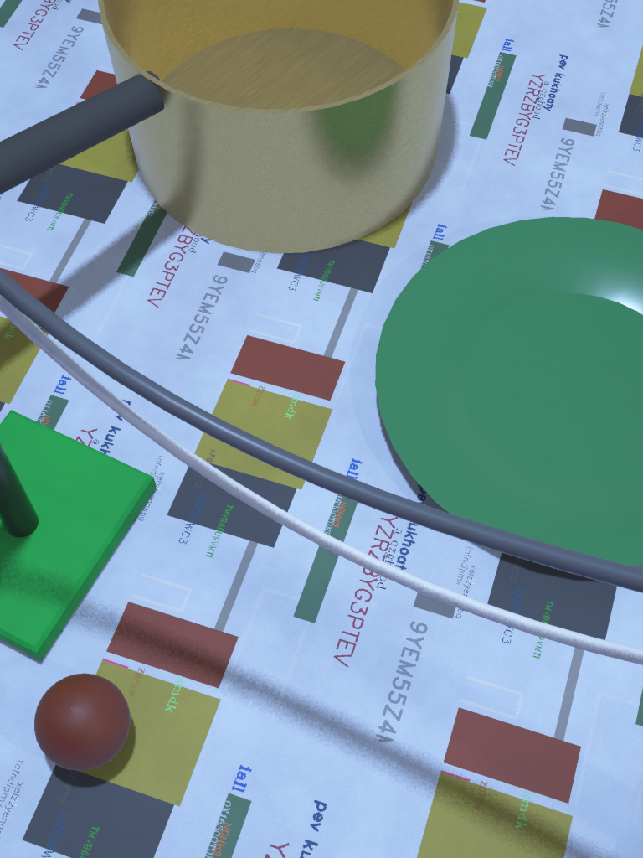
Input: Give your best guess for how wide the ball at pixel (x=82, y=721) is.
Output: ~4.2cm
